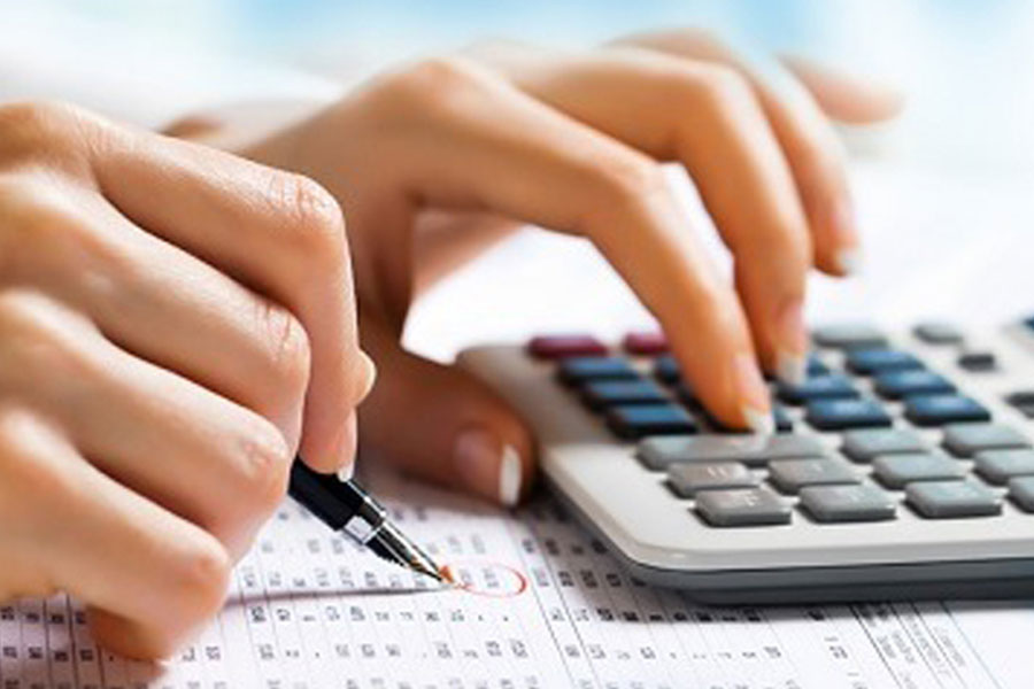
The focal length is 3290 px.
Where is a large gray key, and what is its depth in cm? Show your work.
Location: (725, 448)
Edge pixels: (638, 453), (822, 446)
Size in the image = √((822 - 638)² + (453 - 446)²) = 184 px
True size ≈ 3.2 cm
Distance from the camera = focal length × true size / size in the image = 3290 × 3.2 / 184 = 57.2 cm
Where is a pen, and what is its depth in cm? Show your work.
Location: (359, 518)
Edge pixels: (291, 470), (450, 582)
Size in the image = √((450 - 291)² + (582 - 470)²) = 194 px
True size ≈ 3.2 cm
Distance from the camera = focal length × true size / size in the image = 3290 × 3.2 / 194 = 54.3 cm
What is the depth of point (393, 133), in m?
0.625
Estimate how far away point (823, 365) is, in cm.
62.9
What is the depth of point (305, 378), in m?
0.506
